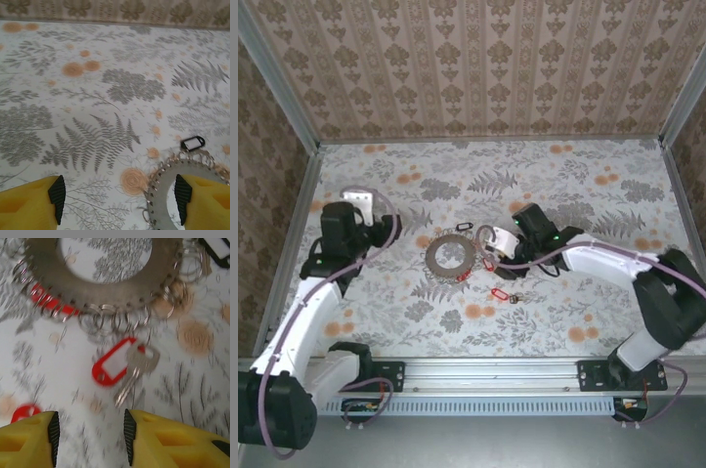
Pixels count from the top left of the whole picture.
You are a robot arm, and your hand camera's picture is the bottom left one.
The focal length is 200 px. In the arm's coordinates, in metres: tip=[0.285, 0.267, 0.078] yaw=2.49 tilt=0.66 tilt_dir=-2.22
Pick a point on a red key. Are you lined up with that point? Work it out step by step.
Red key: pixel (121, 366)
Going straight down, the gripper lands at: (90, 407)
Offset right in the image ≈ 0.026 m
Offset up in the image ≈ 0.031 m
Image right, in the arm's axes = (cos(yaw), sin(yaw)) = (cos(2.49), sin(2.49)) = (-0.795, 0.606)
Image up, in the arm's axes = (-sin(yaw), cos(yaw)) = (-0.606, -0.795)
Move = offset right · image right + offset up · image up = 0.026 · (-0.795, 0.606) + 0.031 · (-0.606, -0.795) = (-0.039, -0.009) m
Target = tip + move = (0.285, 0.267) + (-0.039, -0.009) = (0.246, 0.258) m
Length of the move = √((-0.039)² + (-0.009)²) = 0.040 m
Lined up (within 0.02 m)? 0.040 ≥ 0.02, so no
